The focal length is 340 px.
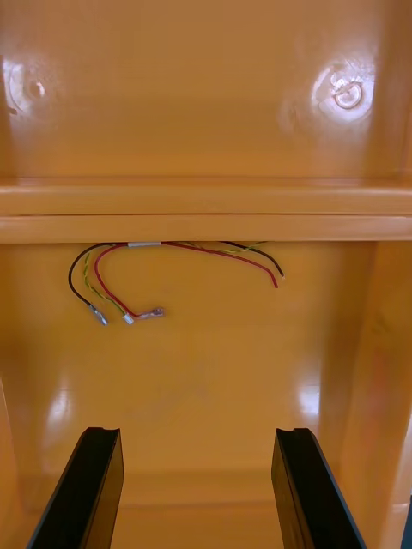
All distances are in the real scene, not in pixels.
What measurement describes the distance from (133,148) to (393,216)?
0.17m

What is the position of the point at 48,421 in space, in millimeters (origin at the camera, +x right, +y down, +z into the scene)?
(-130, 128, 292)

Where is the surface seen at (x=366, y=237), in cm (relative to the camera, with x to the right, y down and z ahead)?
(9.7, -2.2, 19.5)

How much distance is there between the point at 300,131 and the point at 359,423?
0.25m

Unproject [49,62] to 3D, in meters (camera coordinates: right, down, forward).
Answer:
(-0.096, -0.137, 0.216)

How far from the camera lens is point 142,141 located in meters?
0.23

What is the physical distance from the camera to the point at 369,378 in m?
0.28

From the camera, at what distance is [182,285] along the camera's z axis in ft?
0.87

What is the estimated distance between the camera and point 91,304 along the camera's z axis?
0.863 feet

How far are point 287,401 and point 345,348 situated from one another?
69 mm

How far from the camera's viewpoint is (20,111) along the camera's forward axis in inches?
8.79

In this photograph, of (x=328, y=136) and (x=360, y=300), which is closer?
(x=328, y=136)

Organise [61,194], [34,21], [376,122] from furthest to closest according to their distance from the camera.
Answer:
1. [376,122]
2. [34,21]
3. [61,194]

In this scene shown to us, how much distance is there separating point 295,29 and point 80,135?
0.16m

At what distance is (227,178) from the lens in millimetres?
242

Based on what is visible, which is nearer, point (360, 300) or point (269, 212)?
point (269, 212)

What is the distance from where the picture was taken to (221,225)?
0.19 metres

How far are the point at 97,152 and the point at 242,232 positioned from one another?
120 mm

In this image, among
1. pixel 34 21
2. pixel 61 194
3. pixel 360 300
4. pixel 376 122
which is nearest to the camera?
pixel 61 194

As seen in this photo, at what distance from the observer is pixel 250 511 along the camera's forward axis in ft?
1.07

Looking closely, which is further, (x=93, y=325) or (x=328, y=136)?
(x=93, y=325)

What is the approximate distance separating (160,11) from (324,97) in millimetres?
120

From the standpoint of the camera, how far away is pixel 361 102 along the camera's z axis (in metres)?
0.23
